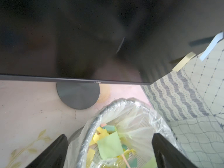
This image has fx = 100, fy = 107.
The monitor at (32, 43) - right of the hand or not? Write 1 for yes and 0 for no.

0

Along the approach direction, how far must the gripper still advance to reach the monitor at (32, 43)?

About 91 millimeters

